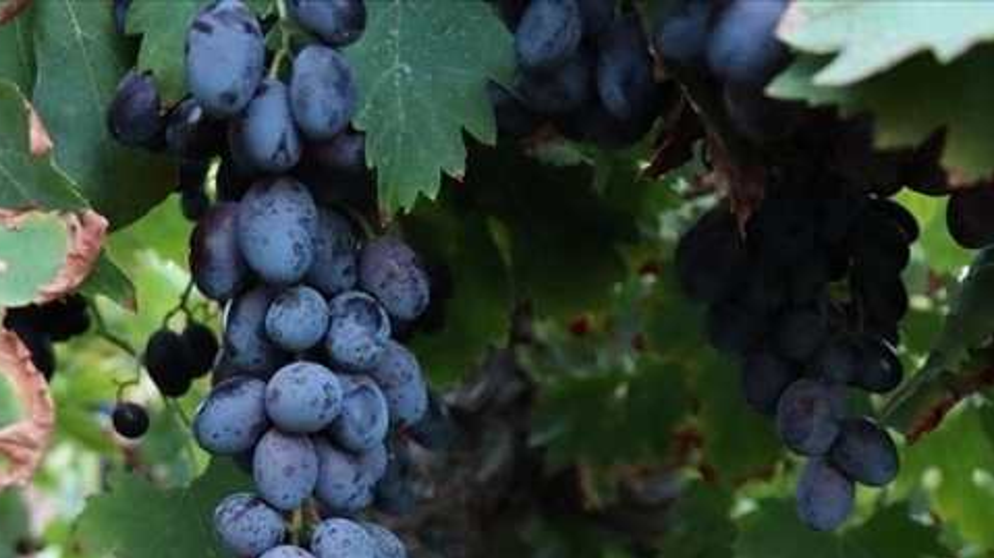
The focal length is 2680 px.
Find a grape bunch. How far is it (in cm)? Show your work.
Pixel: (808, 322)
Edges: (783, 181), (845, 517)
Span in pixels = √((845 − 783)² + (517 − 181)²) = 342 px
Actual span ≈ 9.4 cm
Depth = focal length × actual span / span in pixels = 2680 × 9.4 / 342 = 73.7 cm
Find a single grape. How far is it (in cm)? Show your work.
Pixel: (625, 71)
Edges: (619, 17), (631, 121)
Span in pixels = √((631 − 619)² + (121 − 17)²) = 105 px
Actual span ≈ 2.5 cm
Depth = focal length × actual span / span in pixels = 2680 × 2.5 / 105 = 63.8 cm
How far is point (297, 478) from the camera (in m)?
0.642
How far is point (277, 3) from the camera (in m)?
0.665
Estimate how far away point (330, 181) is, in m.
0.667
